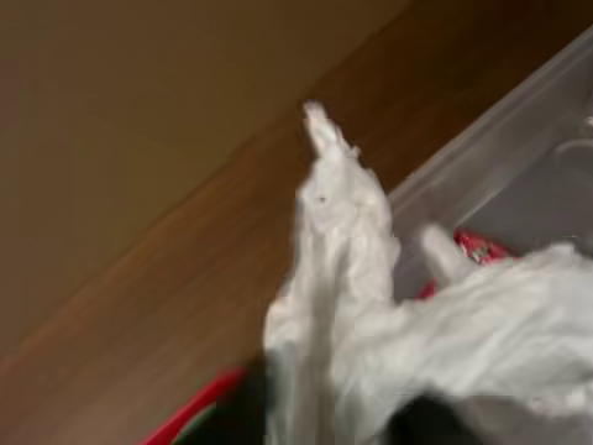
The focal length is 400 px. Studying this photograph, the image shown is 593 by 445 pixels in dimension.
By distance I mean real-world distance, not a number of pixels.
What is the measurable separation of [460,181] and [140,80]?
29.7 centimetres

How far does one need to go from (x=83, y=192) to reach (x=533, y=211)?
430 millimetres

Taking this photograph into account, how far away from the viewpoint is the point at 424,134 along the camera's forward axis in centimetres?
39.7

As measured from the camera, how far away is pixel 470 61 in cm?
41.1

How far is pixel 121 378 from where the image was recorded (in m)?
0.426

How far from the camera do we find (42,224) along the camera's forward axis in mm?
428

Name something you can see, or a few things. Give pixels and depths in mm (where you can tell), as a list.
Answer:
- napkin (435, 334)
- red wrapper (477, 247): 316 mm

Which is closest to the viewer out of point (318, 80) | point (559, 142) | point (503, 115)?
point (503, 115)

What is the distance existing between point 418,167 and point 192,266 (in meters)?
0.262

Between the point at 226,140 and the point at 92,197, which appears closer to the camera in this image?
the point at 92,197

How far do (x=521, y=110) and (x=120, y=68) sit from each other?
0.330 metres

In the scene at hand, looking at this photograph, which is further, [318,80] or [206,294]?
[318,80]

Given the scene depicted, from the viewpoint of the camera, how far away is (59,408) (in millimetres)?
442

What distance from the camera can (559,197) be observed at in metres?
0.316

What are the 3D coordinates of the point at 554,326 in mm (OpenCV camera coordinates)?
(166, 67, 244)

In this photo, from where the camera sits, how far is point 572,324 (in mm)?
243

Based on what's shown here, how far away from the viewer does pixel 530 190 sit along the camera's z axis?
0.327m

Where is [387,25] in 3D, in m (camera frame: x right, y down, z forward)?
(0.112, -0.242, 0.480)
